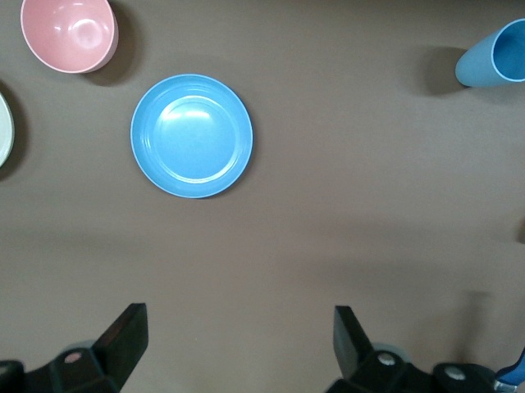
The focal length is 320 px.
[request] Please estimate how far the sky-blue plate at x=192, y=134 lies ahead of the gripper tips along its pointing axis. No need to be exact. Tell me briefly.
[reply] 384 millimetres more.
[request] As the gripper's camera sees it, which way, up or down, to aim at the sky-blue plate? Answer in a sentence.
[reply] Head up to aim at the sky-blue plate.
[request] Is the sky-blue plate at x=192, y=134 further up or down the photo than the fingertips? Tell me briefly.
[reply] The sky-blue plate at x=192, y=134 is further up in the photo.
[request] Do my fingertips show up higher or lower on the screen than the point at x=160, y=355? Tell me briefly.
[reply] In the shot, the fingertips appear higher than the point at x=160, y=355.
